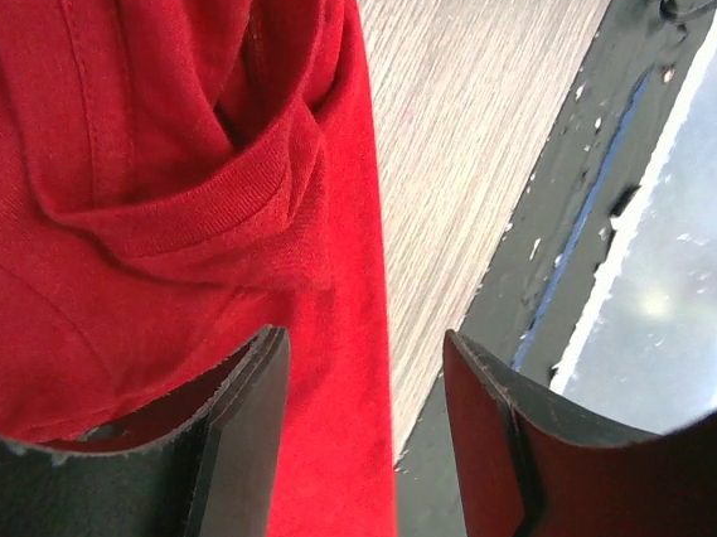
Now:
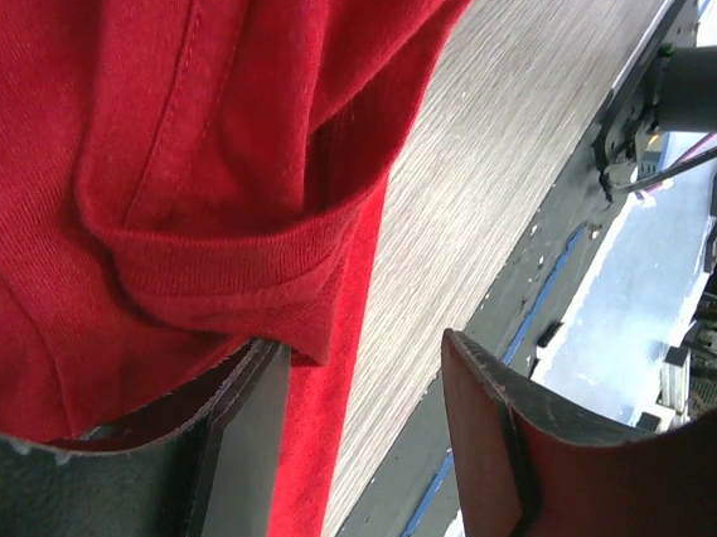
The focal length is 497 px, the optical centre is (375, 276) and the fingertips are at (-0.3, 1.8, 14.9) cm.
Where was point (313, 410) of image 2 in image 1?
[349, 323]
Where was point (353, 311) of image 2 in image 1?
[368, 227]
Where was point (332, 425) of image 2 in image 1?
[376, 334]
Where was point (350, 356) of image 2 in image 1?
[378, 269]
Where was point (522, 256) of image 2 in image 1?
[570, 125]
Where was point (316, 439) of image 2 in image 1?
[363, 347]
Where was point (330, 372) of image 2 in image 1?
[360, 286]
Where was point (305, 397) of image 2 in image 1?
[336, 313]
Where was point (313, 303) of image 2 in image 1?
[286, 233]
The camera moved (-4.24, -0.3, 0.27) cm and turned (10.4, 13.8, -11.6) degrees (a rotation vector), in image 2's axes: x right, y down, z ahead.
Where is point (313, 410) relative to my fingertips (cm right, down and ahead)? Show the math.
In image 1: (349, 323)
Lens distortion: small
With the camera's turn undone = (349, 323) rotated by (-10.4, -13.8, 11.6) degrees = (203, 401)
Disparity in x = 203 − 313 = -110 px
Pixels from centre = 203 − 375 = -172 px
Depth = (focal length × move right − pixels from centre × move ahead) / disparity = (497 × (-4.24) − (-172) × 0.27) / (-110) = (-2107.28 − (-46.44)) / (-110) = -2060.84 / (-110) = 18.7 cm
Right of the camera = (x − centre x) × depth / focal length = (313 − 375) × 18.7 / 497 = -2.3 cm
Down from the camera = (y − centre y) × depth / focal length = (410 − 276) × 18.7 / 497 = 5.0 cm
Offset = (right, down, depth) − fingertips = (-2.3, 5.0, 18.7) − (-0.3, 1.8, 14.9) = (-2.0, 3.2, 3.8) cm
Between the fingers? no
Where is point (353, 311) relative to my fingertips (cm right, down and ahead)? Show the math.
In image 1: (368, 227)
Lens distortion: small
With the camera's turn undone = (368, 227) rotated by (-10.4, -13.8, 11.6) degrees = (247, 304)
Disparity in x = 247 − 353 = -106 px
Pixels from centre = 247 − 375 = -128 px
Depth = (focal length × move right − pixels from centre × move ahead) / disparity = (497 × (-4.24) − (-128) × 0.27) / (-106) = (-2107.28 − (-34.56)) / (-106) = -2072.72 / (-106) = 19.6 cm
Right of the camera = (x − centre x) × depth / focal length = (353 − 375) × 19.6 / 497 = -0.9 cm
Down from the camera = (y − centre y) × depth / focal length = (311 − 276) × 19.6 / 497 = 1.4 cm
Offset = (right, down, depth) − fingertips = (-0.9, 1.4, 19.6) − (-0.3, 1.8, 14.9) = (-0.6, -0.4, 4.7) cm
Between the fingers? no
